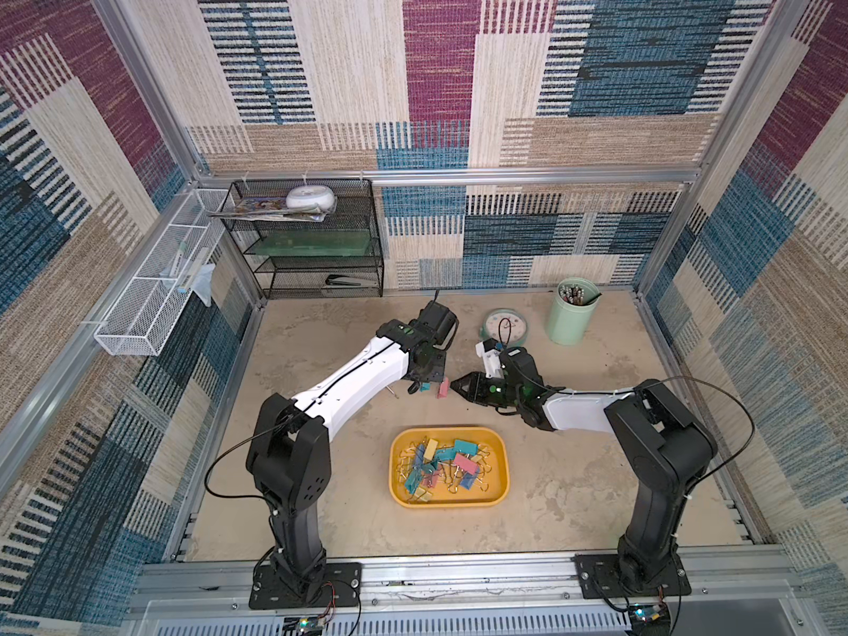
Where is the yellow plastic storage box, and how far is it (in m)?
(430, 468), 0.837 m
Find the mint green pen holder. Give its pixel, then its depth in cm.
(568, 324), 105.3 cm
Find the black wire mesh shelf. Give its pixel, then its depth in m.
(320, 237), 1.074 m
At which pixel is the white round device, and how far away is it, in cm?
(309, 196), 91.8 cm
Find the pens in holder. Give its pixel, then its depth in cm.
(574, 295), 97.7 cm
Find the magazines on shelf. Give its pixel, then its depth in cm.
(252, 209), 92.8 cm
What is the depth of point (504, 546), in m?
0.794
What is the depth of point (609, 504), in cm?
84.2
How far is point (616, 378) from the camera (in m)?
1.035
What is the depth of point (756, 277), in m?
0.825
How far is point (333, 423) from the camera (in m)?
0.499
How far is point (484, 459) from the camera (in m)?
0.887
